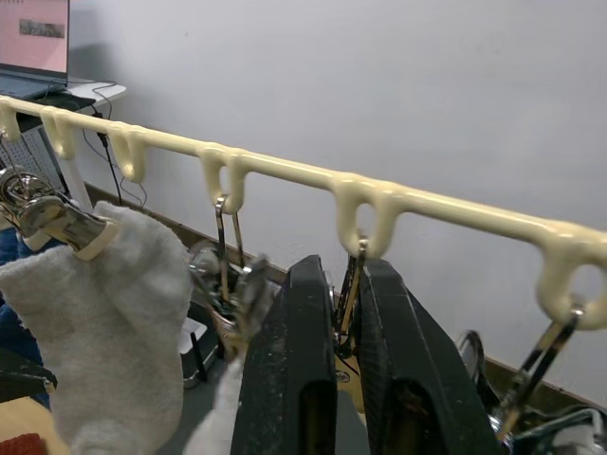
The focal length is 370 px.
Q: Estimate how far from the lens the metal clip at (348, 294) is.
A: The depth is 3.5in.
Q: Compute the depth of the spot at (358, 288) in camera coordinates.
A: Around 3.5in.
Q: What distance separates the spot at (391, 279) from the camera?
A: It's roughly 3.2in from the lens.
